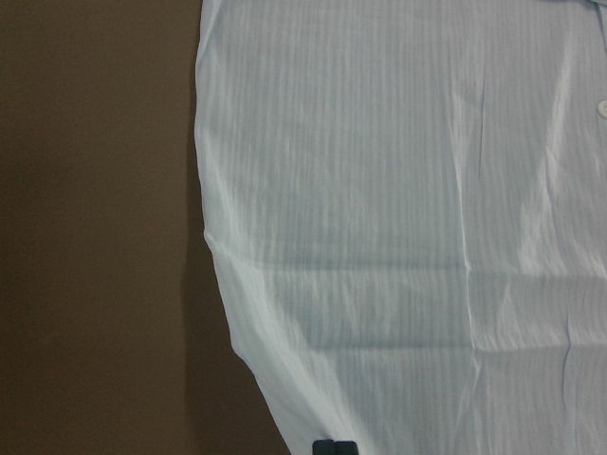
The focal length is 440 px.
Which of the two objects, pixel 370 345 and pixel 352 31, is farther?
pixel 352 31

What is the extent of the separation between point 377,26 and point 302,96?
0.228 ft

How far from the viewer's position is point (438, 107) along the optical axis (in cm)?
26.8

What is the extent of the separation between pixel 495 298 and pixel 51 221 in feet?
0.78

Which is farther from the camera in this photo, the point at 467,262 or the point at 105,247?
the point at 467,262

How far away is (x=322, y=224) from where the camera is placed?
0.24 m

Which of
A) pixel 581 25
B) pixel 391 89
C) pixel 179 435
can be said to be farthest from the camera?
pixel 581 25

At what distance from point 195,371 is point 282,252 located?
7.3cm

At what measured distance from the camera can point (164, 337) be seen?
0.710 feet

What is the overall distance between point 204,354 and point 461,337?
136 millimetres

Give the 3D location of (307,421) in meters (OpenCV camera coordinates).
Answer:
(0.002, 0.086, 0.198)

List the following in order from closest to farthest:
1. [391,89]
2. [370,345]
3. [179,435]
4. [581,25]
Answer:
[179,435]
[370,345]
[391,89]
[581,25]

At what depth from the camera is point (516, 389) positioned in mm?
239

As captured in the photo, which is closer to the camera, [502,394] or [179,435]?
[179,435]

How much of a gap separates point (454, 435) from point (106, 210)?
213 mm

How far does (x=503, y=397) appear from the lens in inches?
9.32

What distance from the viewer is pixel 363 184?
24.9cm

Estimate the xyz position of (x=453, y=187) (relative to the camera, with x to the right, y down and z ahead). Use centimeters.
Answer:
(8.8, -2.5, 25.8)

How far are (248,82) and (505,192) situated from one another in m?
0.16

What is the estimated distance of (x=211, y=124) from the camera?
24.3cm

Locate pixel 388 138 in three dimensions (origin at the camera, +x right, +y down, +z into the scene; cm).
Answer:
(4.9, -5.3, 25.8)

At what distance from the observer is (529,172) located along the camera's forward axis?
0.27 metres

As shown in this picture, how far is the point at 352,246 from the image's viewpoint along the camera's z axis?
241 mm
